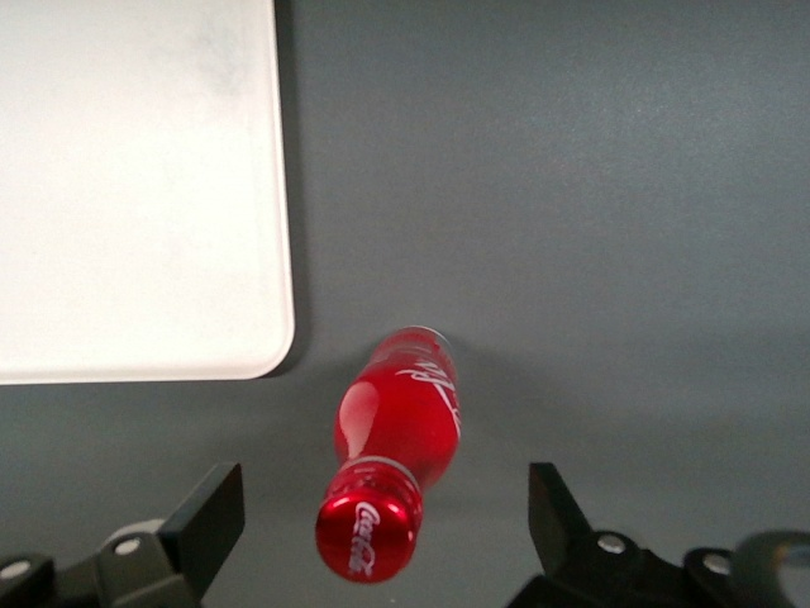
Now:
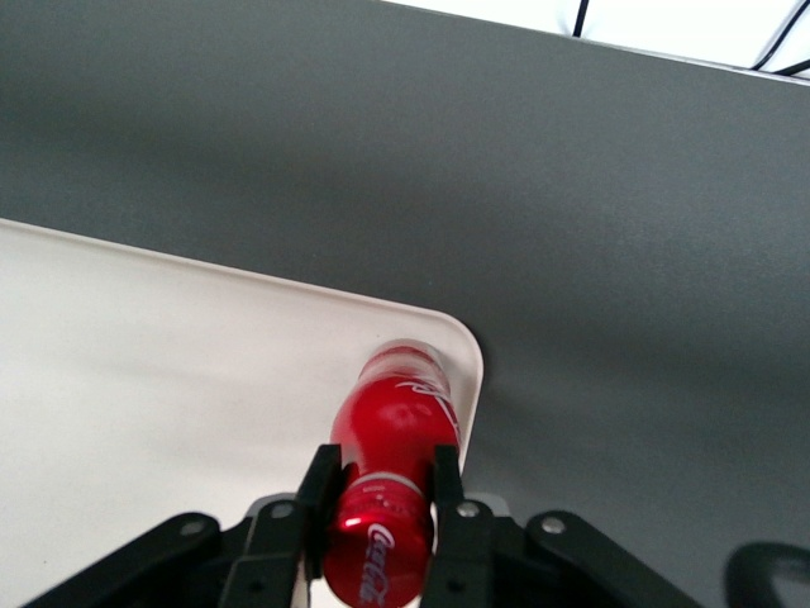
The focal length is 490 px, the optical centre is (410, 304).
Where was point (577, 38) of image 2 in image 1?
out of view
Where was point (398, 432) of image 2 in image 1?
moved
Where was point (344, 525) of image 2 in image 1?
moved
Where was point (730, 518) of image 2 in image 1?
[567, 63]
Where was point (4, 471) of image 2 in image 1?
out of view
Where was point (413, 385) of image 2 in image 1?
moved
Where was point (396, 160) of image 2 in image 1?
out of view
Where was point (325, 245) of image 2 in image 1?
out of view
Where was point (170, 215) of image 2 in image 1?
out of view
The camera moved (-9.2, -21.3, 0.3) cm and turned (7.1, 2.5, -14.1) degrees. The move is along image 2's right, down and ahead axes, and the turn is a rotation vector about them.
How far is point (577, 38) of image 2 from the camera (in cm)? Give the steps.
In image 1: out of view, so can't triangulate
Estimated depth: about 30.6 cm
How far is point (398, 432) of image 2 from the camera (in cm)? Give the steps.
In image 1: it moved, so can't triangulate
Estimated depth: about 16.1 cm
